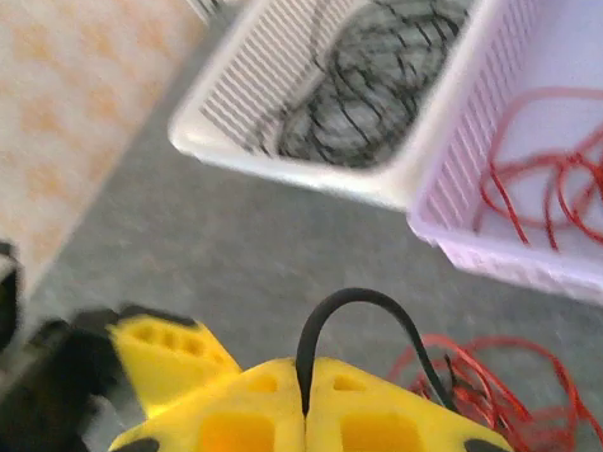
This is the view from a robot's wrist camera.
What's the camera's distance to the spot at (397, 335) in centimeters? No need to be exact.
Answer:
Around 38 cm.
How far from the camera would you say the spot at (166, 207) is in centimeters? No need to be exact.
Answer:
Around 59 cm.
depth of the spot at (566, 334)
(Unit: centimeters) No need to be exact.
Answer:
Around 33 cm.
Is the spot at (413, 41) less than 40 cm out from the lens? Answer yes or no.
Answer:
No.
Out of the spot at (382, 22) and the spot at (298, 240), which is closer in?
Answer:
The spot at (298, 240).
